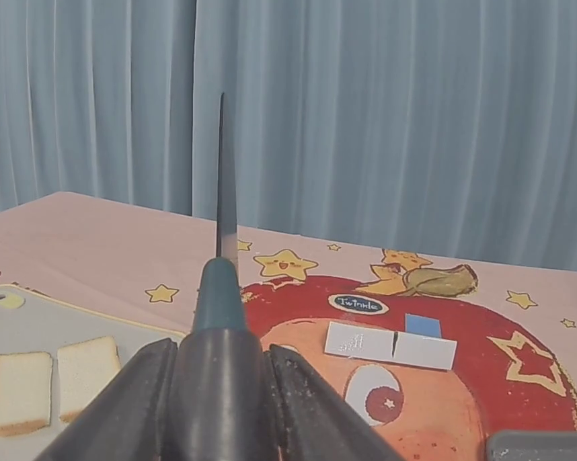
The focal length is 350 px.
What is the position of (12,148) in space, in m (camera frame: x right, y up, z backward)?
(-1.310, 0.353, -1.310)

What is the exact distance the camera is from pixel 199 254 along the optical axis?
1.555ft

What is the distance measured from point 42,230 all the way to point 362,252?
0.502 metres

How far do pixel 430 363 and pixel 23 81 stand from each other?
1.714 meters

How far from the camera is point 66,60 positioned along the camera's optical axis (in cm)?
108.4

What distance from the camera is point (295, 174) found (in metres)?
1.095

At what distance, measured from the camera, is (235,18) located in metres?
0.912

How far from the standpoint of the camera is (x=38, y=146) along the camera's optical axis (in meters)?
1.260

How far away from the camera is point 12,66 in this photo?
1142 millimetres

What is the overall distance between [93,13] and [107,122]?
0.419 m

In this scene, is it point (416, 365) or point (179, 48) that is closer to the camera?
point (416, 365)

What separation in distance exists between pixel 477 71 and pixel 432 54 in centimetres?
12.5

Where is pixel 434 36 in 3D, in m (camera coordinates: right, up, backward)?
(0.401, 0.486, -0.807)

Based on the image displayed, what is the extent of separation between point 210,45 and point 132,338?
89.6cm

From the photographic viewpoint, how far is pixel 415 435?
245 mm

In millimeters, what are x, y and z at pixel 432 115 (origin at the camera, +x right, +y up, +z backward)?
(395, 292, -888)

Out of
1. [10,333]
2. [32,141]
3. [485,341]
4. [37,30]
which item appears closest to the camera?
[10,333]

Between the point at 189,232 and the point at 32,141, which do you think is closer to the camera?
the point at 189,232

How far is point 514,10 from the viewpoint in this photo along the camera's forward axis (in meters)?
0.736

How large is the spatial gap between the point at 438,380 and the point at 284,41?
3.023 feet

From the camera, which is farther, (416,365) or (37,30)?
(37,30)

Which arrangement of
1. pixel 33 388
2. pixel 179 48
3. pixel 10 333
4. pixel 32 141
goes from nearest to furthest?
pixel 33 388, pixel 10 333, pixel 179 48, pixel 32 141

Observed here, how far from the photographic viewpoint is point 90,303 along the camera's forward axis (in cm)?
34.0
